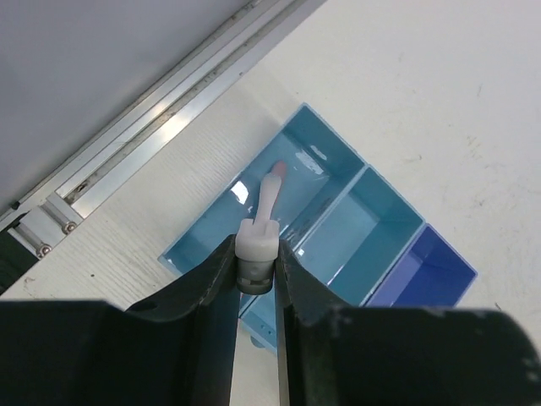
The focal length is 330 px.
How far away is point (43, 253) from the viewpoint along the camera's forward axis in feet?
0.988

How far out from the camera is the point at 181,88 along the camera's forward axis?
13.16 inches

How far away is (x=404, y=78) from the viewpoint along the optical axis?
0.368 metres

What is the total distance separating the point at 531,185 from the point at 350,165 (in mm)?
277

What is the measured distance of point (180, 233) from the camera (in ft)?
1.026

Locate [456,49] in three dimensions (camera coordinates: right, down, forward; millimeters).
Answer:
(220, -183, 383)

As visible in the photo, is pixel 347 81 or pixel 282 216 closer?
pixel 282 216

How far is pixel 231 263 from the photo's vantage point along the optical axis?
0.111 metres

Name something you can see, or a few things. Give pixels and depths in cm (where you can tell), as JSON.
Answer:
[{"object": "blue bin", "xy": [338, 161], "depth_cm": 30.2}, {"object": "toothbrush", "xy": [269, 197]}]

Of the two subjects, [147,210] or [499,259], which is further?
[499,259]

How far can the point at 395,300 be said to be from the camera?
0.358 metres

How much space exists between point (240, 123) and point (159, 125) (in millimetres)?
82

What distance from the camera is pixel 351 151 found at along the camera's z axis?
27.2 cm

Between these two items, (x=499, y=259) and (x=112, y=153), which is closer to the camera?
(x=112, y=153)

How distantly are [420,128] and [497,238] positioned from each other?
6.42 inches

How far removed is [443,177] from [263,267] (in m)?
0.342

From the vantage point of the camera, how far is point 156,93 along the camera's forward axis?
33.4 centimetres

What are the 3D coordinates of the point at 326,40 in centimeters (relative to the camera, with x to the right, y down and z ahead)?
(6.1, -17.5, 34.8)
